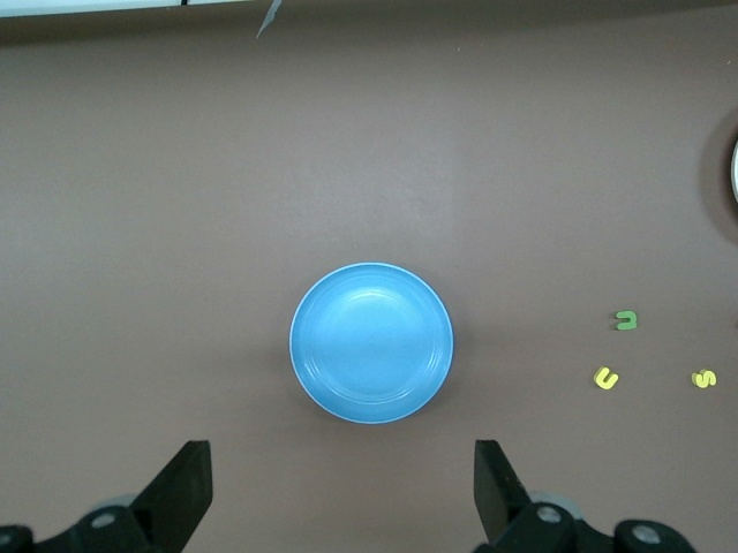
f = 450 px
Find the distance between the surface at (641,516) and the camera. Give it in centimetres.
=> 56.8 centimetres
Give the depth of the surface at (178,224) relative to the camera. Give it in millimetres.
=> 561 millimetres
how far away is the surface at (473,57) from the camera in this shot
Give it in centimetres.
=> 54.4 centimetres
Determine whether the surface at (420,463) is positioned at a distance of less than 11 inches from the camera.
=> no
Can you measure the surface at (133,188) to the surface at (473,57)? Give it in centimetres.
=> 45.4 centimetres
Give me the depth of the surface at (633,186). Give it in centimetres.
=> 54.9 centimetres
